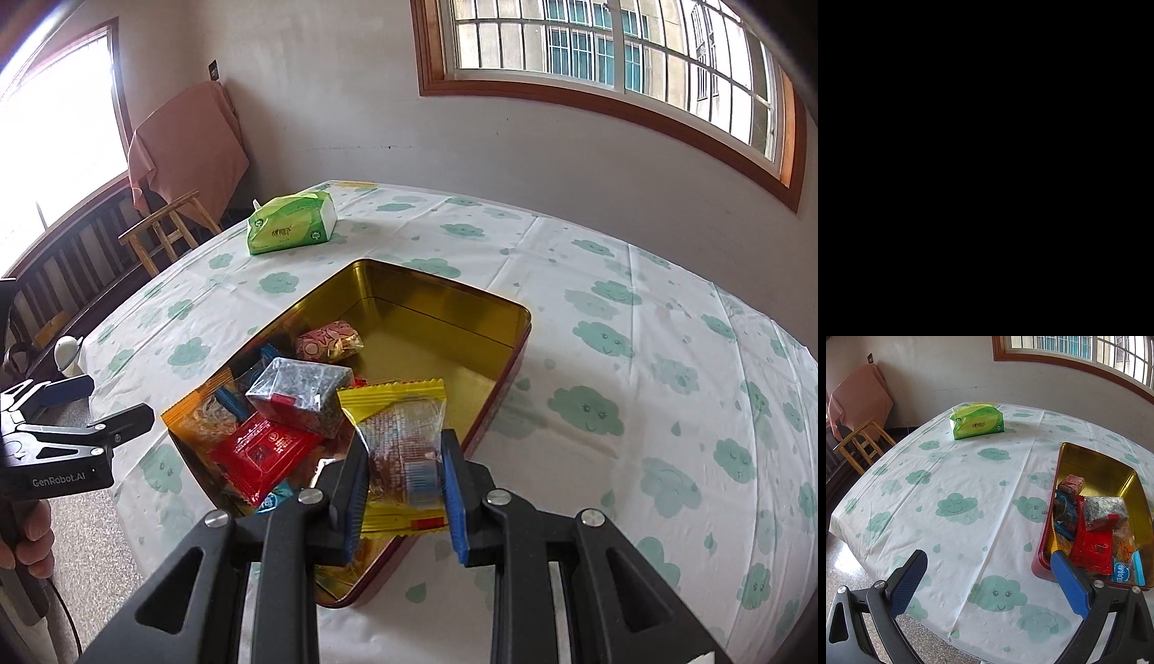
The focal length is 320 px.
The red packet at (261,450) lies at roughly 18 cm from the camera.
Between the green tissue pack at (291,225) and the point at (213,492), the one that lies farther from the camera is the green tissue pack at (291,225).
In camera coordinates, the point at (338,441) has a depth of 19 cm.
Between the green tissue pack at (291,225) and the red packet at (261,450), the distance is 36 cm.
